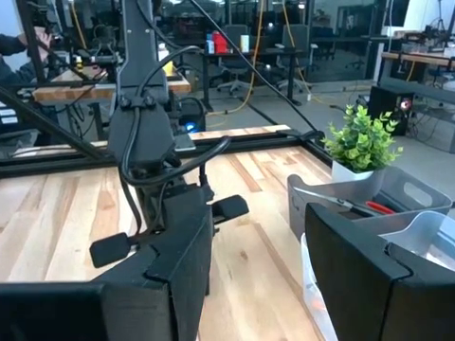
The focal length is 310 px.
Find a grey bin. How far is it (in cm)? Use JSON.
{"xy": [404, 194], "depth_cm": 48.7}
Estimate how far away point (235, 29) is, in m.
4.05
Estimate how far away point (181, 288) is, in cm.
6.8
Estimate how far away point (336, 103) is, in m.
4.52
